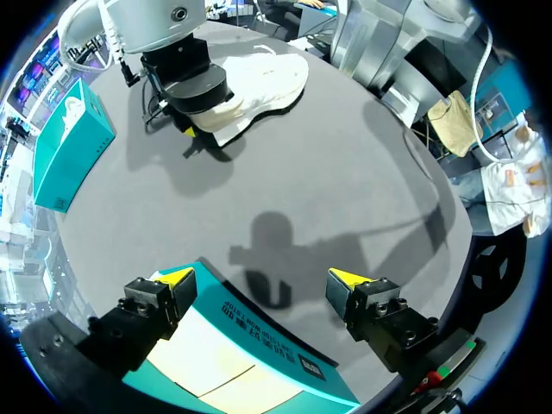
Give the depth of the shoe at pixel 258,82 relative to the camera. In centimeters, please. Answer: 31.5cm
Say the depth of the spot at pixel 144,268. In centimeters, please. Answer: 28.2cm
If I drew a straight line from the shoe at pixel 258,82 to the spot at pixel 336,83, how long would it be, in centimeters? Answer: 24.0cm
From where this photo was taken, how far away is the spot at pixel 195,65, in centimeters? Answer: 15.4cm
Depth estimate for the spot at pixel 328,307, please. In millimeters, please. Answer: 288mm
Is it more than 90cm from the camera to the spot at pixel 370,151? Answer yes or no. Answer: no
